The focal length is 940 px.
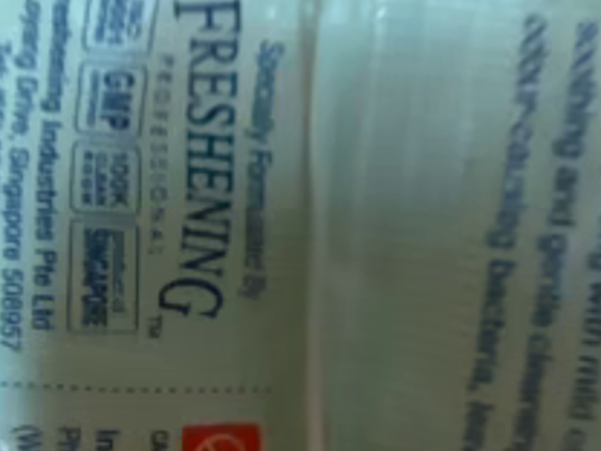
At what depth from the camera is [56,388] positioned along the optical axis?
6.0cm

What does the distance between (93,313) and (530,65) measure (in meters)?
0.030

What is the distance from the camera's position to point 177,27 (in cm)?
5.8

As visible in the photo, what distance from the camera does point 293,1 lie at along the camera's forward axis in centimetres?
5.7

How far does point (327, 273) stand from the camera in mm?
57

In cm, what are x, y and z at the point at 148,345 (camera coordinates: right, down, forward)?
(-0.9, 0.8, 5.9)

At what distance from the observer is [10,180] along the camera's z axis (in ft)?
0.196

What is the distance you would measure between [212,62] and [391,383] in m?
0.022

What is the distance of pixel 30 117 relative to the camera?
5.9 centimetres

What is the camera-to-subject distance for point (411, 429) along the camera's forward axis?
0.056 m

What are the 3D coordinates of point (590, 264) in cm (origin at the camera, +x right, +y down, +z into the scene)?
(1.7, 0.2, 5.4)

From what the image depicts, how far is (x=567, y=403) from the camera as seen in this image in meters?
0.054

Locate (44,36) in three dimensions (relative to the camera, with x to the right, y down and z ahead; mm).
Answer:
(-16, -12, 59)

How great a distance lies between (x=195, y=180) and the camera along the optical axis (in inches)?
2.29

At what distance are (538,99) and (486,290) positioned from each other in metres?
0.011

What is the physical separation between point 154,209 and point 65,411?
0.014 meters

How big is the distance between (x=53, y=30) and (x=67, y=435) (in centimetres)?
2.5
